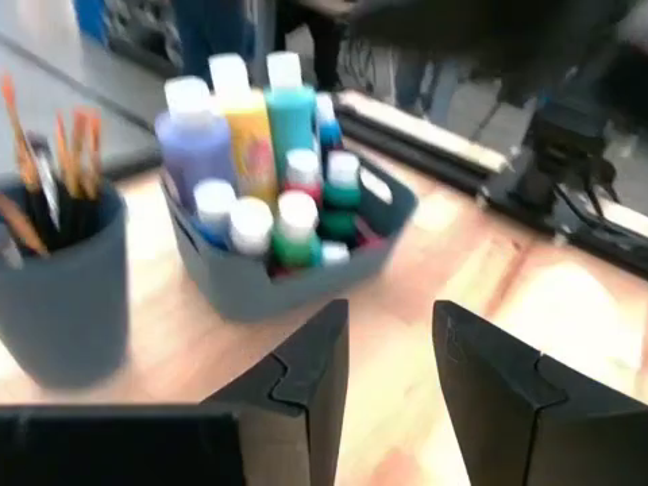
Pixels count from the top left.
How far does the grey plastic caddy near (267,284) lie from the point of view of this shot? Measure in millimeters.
around 326 mm
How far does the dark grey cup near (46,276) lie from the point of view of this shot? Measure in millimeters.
around 225 mm
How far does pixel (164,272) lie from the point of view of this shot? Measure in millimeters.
around 394 mm
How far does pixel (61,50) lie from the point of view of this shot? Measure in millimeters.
around 3016 mm
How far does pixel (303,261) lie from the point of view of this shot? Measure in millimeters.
around 338 mm
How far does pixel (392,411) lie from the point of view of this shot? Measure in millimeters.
around 313 mm
